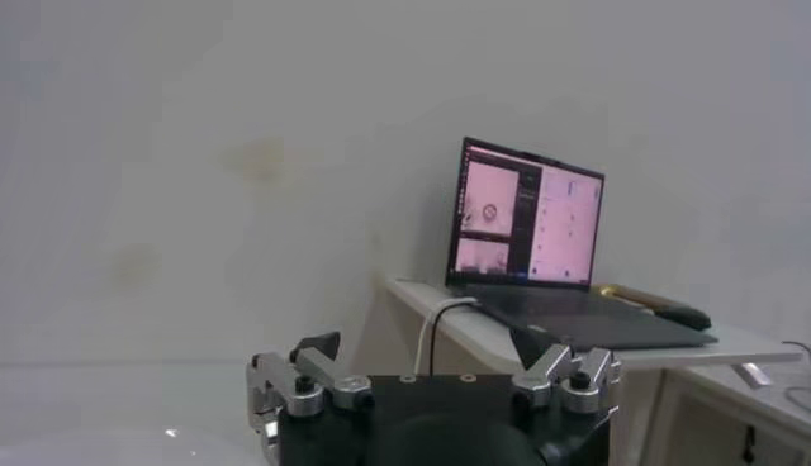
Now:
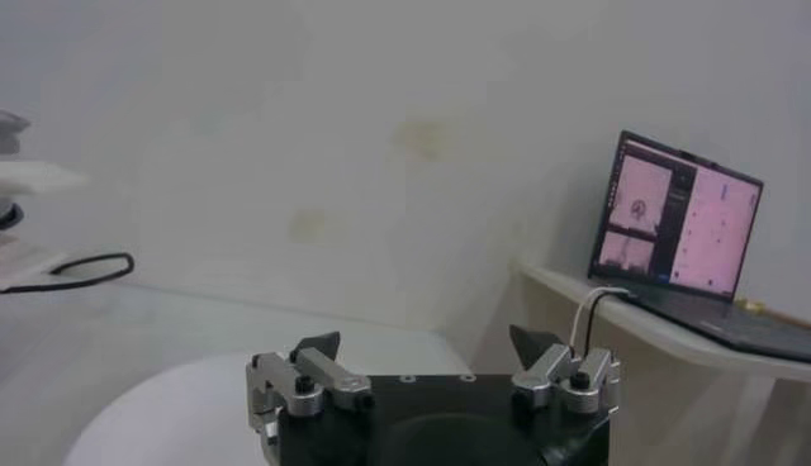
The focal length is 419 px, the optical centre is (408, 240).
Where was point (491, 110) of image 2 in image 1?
[331, 124]
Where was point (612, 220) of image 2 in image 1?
[464, 227]
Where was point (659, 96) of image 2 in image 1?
[503, 99]
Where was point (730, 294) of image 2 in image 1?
[586, 282]
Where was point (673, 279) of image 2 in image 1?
[531, 275]
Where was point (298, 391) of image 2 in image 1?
on the gripper
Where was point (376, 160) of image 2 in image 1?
[206, 187]
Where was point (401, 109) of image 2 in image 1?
[228, 130]
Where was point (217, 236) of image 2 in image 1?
[10, 292]
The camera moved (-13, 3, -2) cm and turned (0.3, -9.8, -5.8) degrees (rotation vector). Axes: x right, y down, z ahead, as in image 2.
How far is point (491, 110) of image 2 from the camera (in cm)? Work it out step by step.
In image 1: (331, 124)
Lens distortion: small
Corrected for the turn = (331, 124) rotated by (-0.3, 9.8, 5.8) degrees = (415, 124)
Disparity in x = 415 − 491 = -76 px
Pixels from centre = 415 − 408 = 7 px
Depth = (focal length × move right − pixels from centre × move ahead) / disparity = (419 × (-13) − 7 × (-2)) / (-76) = (-5447 − (-14)) / (-76) = -5433 / (-76) = 71.5 cm
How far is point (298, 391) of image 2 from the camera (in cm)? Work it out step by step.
In image 1: it moves with the camera, so can't triangulate
Estimated depth ≈ 14.4 cm
